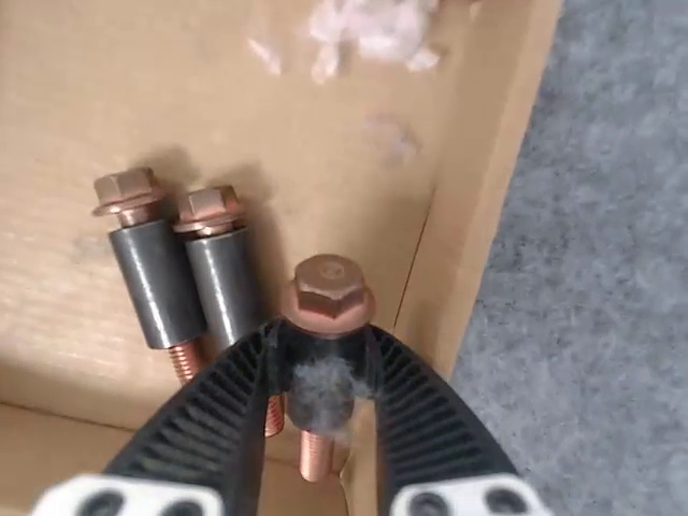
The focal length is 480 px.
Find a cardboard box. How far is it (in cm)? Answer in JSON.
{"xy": [115, 86], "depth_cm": 14.2}
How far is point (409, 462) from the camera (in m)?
0.085
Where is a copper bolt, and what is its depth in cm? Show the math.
Position in the image: (130, 194)
Edges: (121, 172), (133, 224)
Size in pixels = √((133 - 121)² + (224 - 172)²) = 53 px
Real size ≈ 1.5 cm
Distance from the camera = focal length × real size / size in pixels = 480 × 1.5 / 53 = 13.6 cm
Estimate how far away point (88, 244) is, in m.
0.149
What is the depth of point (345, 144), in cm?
14.5
